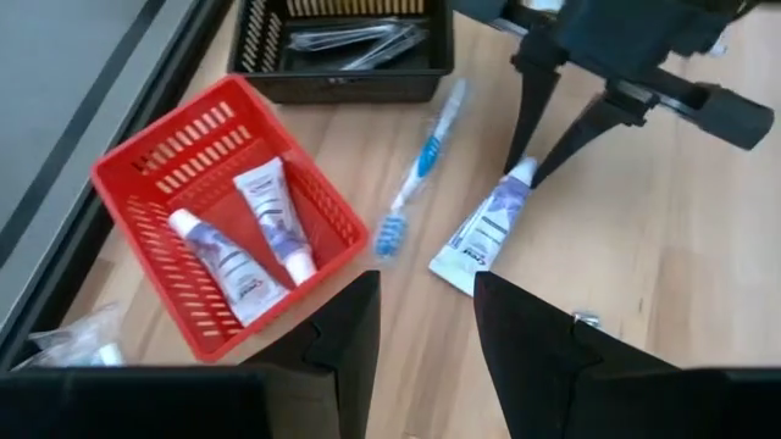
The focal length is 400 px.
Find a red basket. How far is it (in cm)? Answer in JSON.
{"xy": [233, 212], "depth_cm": 28.8}
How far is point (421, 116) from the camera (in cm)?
30.8
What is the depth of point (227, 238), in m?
0.267
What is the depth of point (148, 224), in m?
0.250
